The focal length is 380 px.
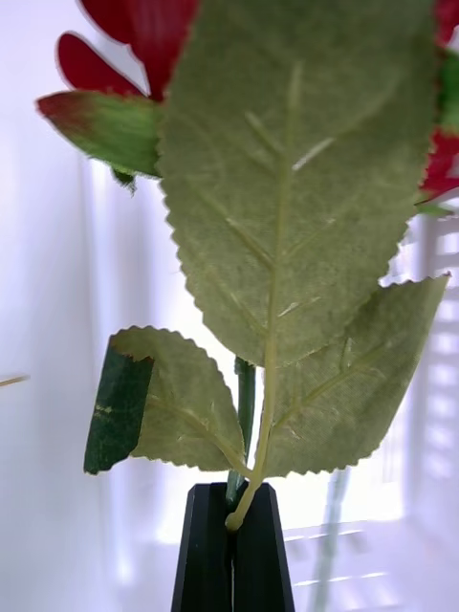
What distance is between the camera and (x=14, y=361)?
27.6 centimetres

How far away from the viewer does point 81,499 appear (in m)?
0.30

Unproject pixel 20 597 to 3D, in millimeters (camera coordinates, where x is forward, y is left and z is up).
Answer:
(301, 165, -235)

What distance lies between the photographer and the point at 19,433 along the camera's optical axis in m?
0.28

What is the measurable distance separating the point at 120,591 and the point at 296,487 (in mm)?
172

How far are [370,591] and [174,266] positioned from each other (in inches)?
10.47

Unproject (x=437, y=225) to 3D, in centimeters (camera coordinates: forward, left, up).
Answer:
(28.4, -16.2, 6.3)

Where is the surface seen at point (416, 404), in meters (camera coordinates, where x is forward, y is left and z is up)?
(0.302, -0.155, -0.078)

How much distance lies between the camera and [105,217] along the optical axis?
0.26 metres

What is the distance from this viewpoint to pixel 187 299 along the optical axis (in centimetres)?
27.6

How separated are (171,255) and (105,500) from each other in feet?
0.66

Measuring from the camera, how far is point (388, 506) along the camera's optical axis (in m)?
0.32

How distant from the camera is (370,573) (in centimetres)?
27.2

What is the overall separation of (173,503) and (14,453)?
128mm

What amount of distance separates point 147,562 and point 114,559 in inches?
1.08

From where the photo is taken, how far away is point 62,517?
11.66 inches

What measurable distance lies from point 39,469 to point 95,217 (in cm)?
19.7

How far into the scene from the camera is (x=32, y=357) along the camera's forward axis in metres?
0.28
